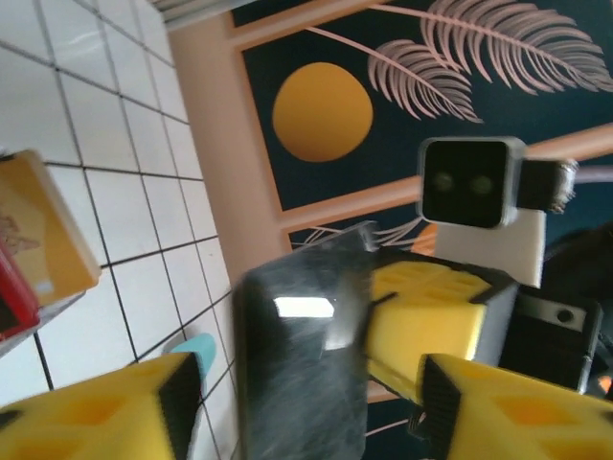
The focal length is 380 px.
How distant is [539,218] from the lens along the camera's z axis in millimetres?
171

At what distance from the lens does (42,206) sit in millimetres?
220

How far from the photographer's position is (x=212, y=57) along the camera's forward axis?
710 millimetres

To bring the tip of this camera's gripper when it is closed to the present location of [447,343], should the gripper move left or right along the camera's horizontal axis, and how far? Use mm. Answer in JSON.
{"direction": "right", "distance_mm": 44}

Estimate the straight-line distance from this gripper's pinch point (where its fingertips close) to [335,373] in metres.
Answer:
0.016

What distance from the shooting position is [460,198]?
18.2 centimetres

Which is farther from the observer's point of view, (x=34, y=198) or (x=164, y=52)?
(x=164, y=52)

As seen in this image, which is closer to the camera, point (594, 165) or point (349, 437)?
point (349, 437)

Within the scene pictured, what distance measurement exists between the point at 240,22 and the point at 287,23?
0.291 feet

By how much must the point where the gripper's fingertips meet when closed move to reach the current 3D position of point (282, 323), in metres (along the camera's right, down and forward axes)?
(-0.007, -0.013, -0.007)

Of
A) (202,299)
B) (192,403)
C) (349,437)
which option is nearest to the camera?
(192,403)

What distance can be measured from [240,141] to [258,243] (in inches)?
7.69

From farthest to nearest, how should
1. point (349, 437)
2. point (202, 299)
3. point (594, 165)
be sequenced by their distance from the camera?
point (594, 165)
point (202, 299)
point (349, 437)

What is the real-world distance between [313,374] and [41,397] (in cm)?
5.9

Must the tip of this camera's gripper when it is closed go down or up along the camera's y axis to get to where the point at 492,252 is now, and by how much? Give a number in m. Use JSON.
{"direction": "up", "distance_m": 0.024}

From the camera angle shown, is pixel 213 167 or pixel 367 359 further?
pixel 213 167

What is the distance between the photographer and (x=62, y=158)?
34.8 centimetres

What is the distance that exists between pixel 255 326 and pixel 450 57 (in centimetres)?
70.7

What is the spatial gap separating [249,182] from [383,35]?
355mm

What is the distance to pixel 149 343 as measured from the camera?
0.408 meters

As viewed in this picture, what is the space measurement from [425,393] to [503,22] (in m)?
0.738

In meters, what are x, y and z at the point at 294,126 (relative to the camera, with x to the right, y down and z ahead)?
(-0.019, -0.196, 0.699)

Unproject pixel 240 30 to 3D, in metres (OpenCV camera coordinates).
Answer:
(-0.119, -0.375, 0.699)

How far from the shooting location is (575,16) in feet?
2.033

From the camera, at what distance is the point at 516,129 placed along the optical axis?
0.641 m

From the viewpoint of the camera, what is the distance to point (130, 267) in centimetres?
40.8

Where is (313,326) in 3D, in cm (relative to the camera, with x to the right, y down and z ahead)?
(0.2, 2.4, 9.6)
